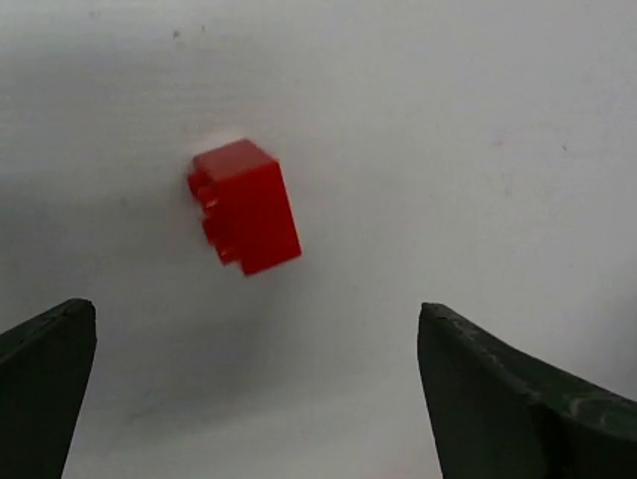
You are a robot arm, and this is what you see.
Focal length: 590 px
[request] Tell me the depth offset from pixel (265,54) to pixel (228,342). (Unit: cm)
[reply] 3.2
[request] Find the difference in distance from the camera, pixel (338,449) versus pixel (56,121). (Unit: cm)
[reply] 9.1
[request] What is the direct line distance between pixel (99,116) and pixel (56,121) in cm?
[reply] 1.3
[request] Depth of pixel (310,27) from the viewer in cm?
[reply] 18.9
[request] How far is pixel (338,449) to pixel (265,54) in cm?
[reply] 17.0
